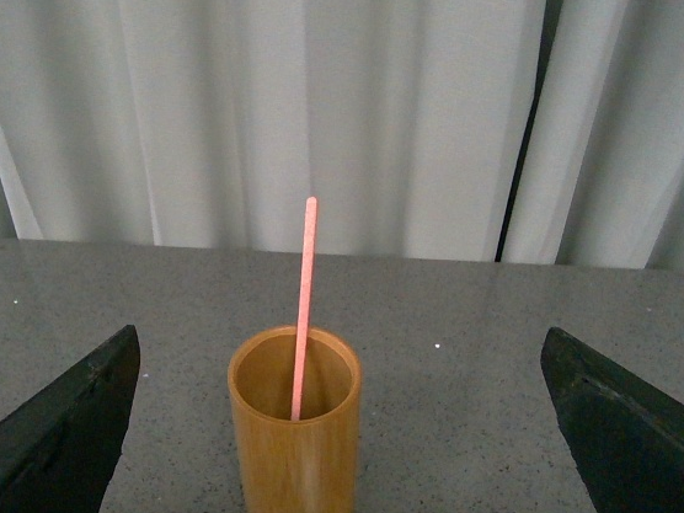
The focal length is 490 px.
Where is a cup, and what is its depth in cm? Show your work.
Position in the image: (297, 464)
Opposite edges: (234, 422), (358, 422)
Apparent size = 358 − 234 = 124 px
True size ≈ 7.3 cm
Depth = focal length × true size ÷ apparent size = 490 × 7.3 ÷ 124 = 28.8 cm
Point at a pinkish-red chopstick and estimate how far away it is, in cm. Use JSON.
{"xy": [305, 298], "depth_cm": 31.5}
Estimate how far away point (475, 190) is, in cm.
58.2
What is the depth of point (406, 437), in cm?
40.2
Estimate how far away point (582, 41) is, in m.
0.49
